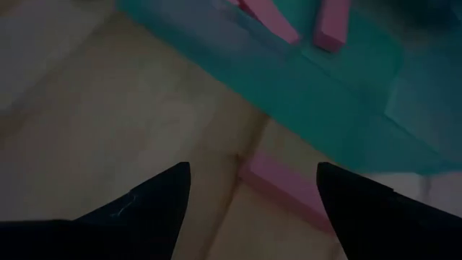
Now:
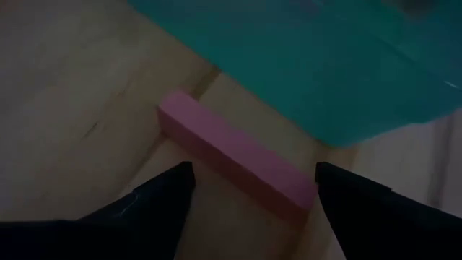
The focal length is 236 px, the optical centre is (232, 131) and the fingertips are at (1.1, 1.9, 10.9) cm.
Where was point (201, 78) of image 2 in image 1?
[253, 125]
